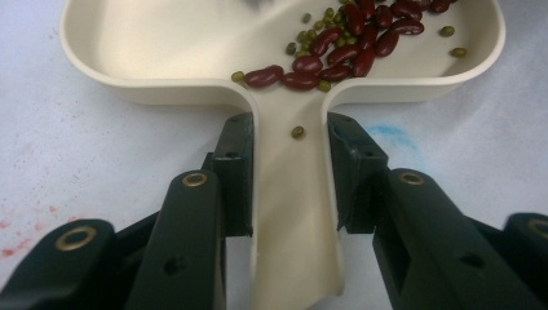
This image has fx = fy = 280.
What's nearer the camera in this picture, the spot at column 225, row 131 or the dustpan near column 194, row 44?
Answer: That would be the spot at column 225, row 131.
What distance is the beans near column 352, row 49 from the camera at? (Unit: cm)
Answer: The depth is 11.1 centimeters.
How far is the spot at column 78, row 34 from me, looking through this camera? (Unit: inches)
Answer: Approximately 4.0 inches.
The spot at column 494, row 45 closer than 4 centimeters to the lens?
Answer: No.
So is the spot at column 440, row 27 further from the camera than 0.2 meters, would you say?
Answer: No.
